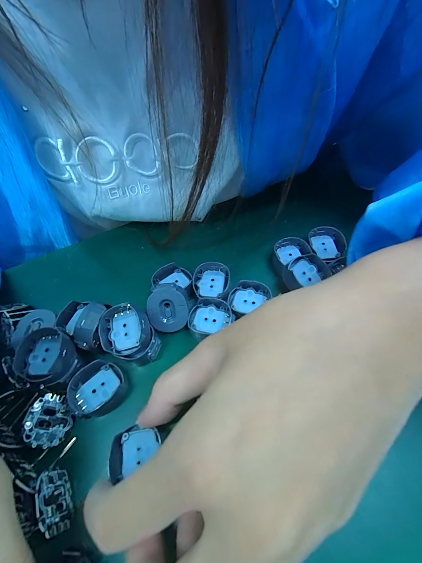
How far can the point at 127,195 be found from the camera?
18.6 cm

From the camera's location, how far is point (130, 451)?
12.0 cm

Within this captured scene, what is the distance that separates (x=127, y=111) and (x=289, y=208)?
0.433 feet

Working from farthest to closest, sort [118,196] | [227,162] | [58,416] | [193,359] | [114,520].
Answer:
[118,196]
[227,162]
[58,416]
[193,359]
[114,520]

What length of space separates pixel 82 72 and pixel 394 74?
16.2 cm

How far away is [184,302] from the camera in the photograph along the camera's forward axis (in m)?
0.150

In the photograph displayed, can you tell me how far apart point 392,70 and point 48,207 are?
0.226 m

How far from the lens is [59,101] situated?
0.143 meters

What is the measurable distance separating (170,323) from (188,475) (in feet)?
0.305

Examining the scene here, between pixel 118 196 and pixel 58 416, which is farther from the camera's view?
pixel 118 196

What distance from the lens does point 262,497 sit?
0.206 ft

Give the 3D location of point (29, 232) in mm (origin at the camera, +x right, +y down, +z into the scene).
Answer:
(-149, -41, 205)

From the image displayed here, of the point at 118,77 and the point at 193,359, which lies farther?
the point at 118,77

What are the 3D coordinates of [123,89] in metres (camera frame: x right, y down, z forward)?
(-0.048, -0.106, 0.137)

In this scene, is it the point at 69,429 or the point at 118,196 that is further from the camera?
the point at 118,196

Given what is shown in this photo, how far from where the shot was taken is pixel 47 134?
15.4 cm

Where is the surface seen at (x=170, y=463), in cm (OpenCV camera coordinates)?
(-1.1, 5.1, 7.0)

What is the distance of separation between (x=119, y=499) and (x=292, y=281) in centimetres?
13.0

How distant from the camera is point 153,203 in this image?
0.624 feet

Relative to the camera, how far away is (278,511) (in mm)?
62

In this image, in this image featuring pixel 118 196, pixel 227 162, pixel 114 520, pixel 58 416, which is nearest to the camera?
pixel 114 520

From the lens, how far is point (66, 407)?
0.135 m

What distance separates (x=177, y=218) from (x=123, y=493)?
166 millimetres
